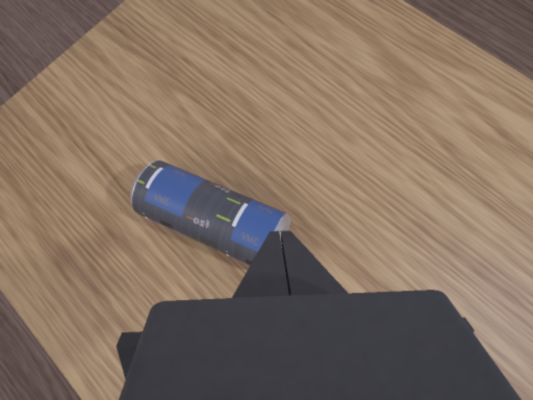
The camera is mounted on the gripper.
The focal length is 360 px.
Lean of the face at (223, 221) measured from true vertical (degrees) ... 80 degrees
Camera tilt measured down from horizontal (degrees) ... 73 degrees
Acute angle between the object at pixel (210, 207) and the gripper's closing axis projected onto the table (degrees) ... 27 degrees
